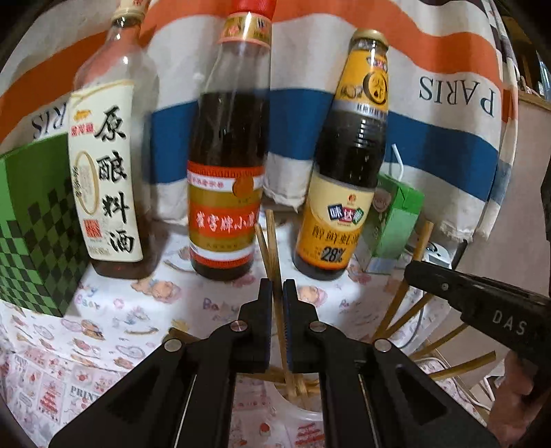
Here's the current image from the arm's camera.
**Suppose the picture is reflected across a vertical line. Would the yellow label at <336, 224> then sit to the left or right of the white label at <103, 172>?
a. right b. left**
b. left

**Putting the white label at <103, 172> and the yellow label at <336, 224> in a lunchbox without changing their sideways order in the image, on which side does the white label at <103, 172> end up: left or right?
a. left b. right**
a. left

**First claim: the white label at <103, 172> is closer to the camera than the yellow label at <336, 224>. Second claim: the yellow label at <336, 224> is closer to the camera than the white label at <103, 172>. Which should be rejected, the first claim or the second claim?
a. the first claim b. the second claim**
b. the second claim

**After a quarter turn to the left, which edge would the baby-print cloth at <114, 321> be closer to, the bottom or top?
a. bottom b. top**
a. bottom

